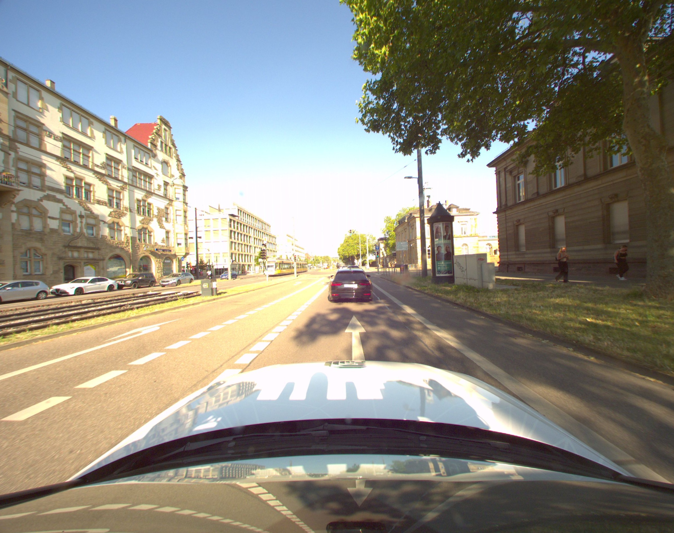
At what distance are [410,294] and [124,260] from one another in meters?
34.5

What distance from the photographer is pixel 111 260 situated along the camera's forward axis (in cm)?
2936

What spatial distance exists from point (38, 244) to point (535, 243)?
132 ft

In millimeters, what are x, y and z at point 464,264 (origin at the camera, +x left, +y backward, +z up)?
(-6350, -13041, 38)

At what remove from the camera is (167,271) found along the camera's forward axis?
1499 inches

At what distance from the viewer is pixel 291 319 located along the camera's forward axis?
23.7ft

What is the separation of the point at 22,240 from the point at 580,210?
4057 centimetres

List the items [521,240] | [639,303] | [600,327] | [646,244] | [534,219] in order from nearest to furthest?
1. [600,327]
2. [639,303]
3. [646,244]
4. [534,219]
5. [521,240]

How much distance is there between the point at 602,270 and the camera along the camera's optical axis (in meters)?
13.5

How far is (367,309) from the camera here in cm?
865

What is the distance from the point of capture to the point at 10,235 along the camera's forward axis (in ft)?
64.6

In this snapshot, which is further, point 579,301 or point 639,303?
point 579,301

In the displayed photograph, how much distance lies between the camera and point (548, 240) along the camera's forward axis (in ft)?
56.3

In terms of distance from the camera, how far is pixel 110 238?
28872mm

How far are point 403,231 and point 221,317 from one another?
55.4m

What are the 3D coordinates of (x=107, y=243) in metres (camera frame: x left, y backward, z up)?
(26.11, -28.15, 2.35)

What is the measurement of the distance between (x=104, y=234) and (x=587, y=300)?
39.2 m

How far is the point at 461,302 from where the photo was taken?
893 cm

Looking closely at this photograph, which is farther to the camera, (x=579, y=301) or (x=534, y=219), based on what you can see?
(x=534, y=219)

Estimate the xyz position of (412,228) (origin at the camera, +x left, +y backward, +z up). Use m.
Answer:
(-14.87, -53.40, 7.62)

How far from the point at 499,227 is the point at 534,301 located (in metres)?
17.6

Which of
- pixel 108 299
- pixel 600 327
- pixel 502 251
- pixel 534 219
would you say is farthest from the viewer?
pixel 502 251
